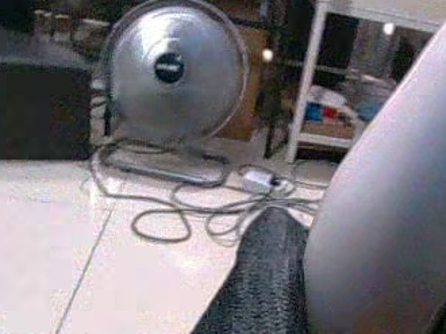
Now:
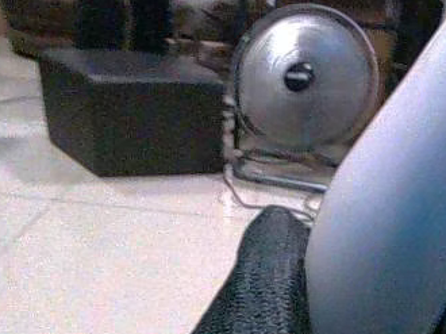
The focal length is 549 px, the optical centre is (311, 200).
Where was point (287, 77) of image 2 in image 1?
[157, 67]
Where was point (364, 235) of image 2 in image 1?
moved
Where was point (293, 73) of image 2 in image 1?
[163, 64]
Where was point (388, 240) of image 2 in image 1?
moved
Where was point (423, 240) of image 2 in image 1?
moved
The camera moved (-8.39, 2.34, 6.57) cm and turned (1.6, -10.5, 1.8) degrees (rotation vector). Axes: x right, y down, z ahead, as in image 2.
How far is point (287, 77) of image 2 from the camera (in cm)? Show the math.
Match in image 1: (157, 67)
Lens distortion: small
Corrected for the turn = (157, 67) rotated by (-1.6, 10.5, -1.8) degrees = (258, 91)
Parallax in x = 258 - 287 = -29 px
Pixels from centre = 258 - 311 = -53 px
Depth = (focal length × move right - pixels from centre × move ahead) / parallax = (549 × (-8.39) - (-53) × 6.57) / (-29) = (-4606.11 - (-348.21)) / (-29) = -4257.9 / (-29) = 146.8 cm
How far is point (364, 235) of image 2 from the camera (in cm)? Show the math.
Match in image 1: it moved, so can't triangulate
Depth by eye ≈ 6.9 cm
